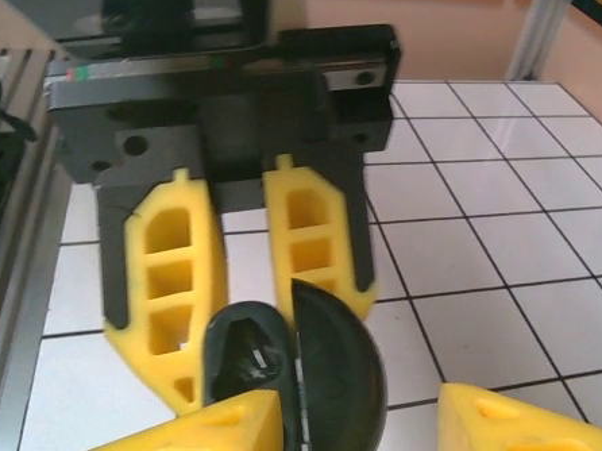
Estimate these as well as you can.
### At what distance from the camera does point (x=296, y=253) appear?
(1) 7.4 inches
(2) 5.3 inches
2

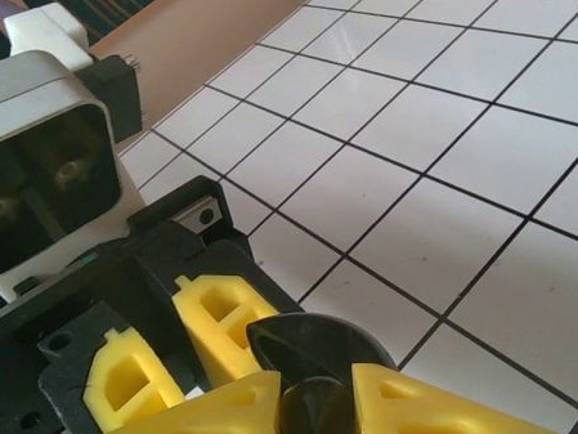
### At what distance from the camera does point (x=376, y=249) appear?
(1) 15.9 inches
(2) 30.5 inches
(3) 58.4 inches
1

